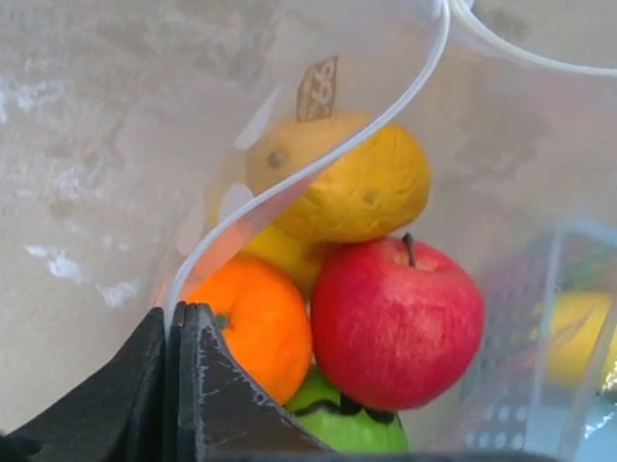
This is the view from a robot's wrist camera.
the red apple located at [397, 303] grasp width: 7.1 cm
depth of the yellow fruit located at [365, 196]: 26.3 cm
